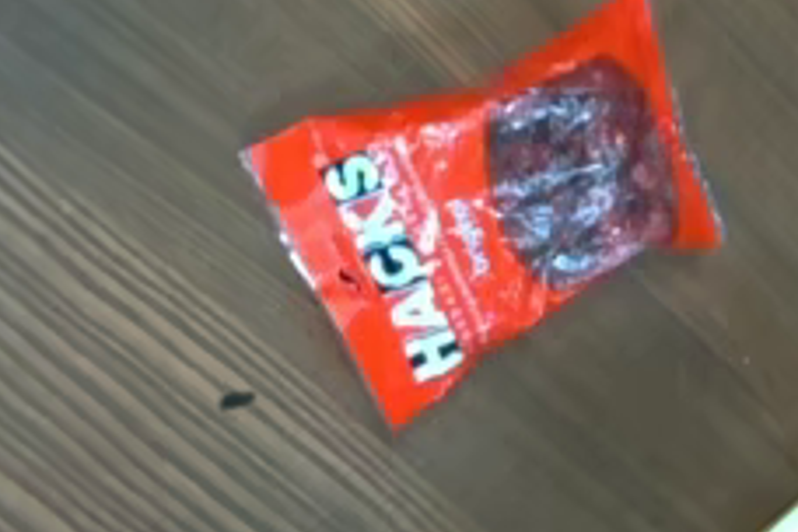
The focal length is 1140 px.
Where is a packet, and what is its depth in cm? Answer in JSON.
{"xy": [460, 201], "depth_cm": 40.9}
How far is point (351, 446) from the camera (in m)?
0.432
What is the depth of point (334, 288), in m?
0.409
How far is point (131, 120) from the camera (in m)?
0.386
